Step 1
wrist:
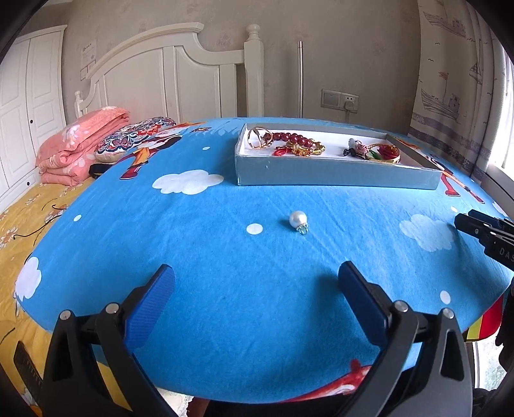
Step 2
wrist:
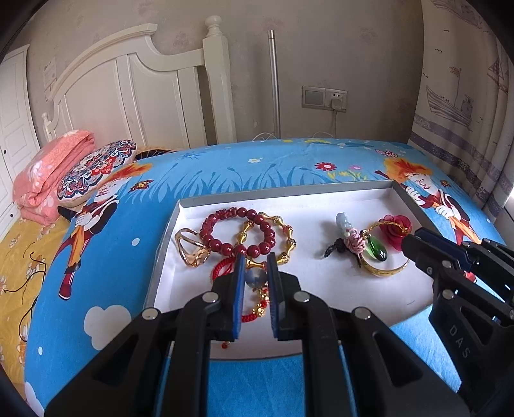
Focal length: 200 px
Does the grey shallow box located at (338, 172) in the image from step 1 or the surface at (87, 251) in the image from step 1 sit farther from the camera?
The grey shallow box located at (338, 172) in the image from step 1.
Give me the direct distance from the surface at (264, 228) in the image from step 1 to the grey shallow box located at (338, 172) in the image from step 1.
4.2 inches.
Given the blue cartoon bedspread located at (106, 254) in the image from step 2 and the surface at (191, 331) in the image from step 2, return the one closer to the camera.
The surface at (191, 331) in the image from step 2.
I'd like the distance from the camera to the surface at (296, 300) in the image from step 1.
4.1 inches.
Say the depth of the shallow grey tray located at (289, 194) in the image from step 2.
9.1 inches.
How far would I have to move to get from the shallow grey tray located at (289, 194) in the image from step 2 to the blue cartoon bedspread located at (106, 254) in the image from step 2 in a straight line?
9.9 inches.
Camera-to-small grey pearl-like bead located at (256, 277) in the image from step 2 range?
4.5 inches.
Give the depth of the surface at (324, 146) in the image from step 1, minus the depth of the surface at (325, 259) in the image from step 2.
4.1 inches.
